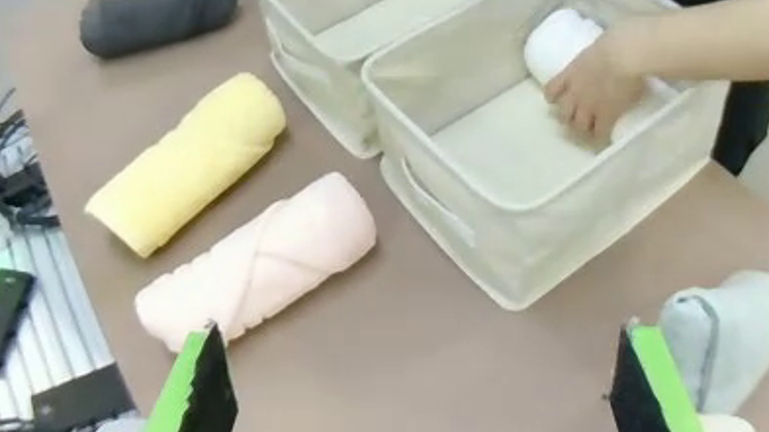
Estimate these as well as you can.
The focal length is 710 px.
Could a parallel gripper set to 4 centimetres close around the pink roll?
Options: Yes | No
No
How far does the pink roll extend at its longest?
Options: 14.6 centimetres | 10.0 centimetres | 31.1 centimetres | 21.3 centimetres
21.3 centimetres
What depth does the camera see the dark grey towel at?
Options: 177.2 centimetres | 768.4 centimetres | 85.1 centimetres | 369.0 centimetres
85.1 centimetres
